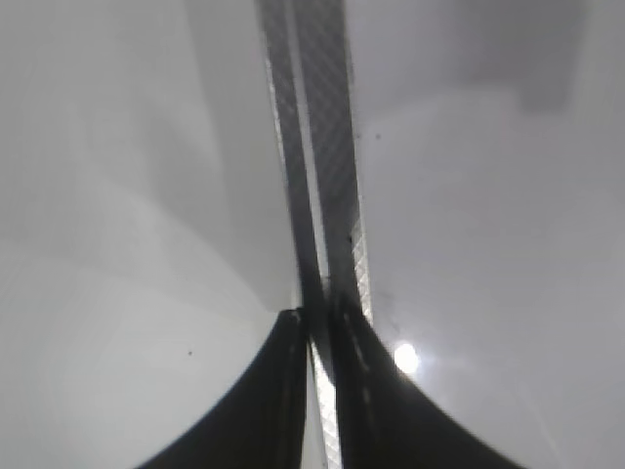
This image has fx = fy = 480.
the point at (554, 451) depth estimate	17 centimetres
the point at (348, 162) depth from viewpoint	12 centimetres
further back: the point at (330, 81) or the point at (197, 447)	the point at (330, 81)
foreground pick, the point at (416, 434) vs the point at (460, 162)	the point at (416, 434)
the point at (474, 283) depth estimate	14 centimetres
